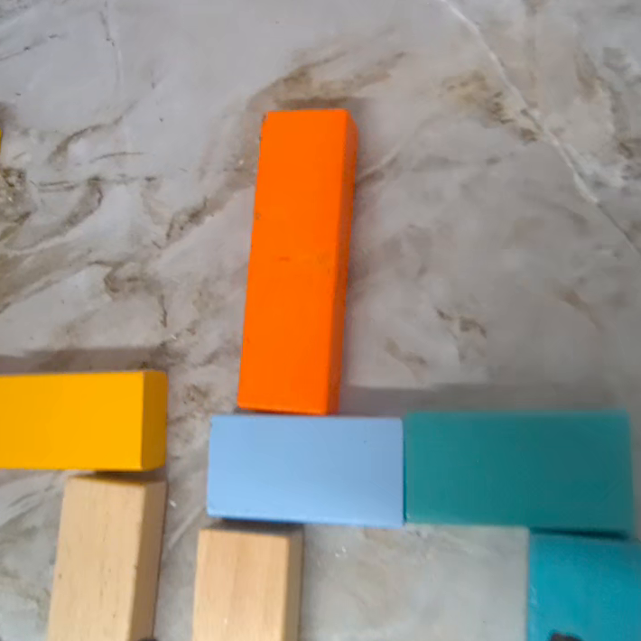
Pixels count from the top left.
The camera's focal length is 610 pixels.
For the building block at (298, 255), the width is 3.1 cm.
The building block at (298, 255) lies at a distance from the tan bars at (245, 631) of about 10.4 cm.
Of the two, the building block at (298, 255) and the long teal bar at (583, 594), the one nearest the camera is the long teal bar.
